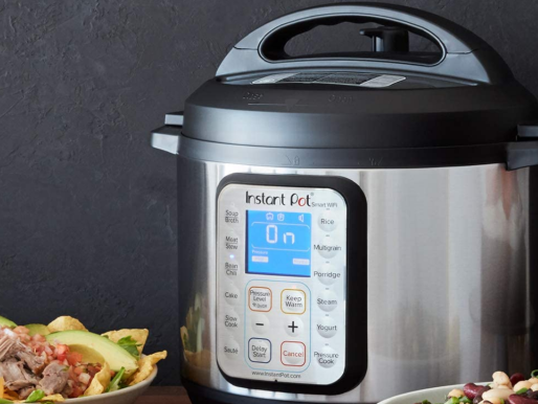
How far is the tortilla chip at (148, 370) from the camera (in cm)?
149.4
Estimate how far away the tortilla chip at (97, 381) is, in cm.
144.8
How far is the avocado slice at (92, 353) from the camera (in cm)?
149.5
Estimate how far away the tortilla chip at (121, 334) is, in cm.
156.1
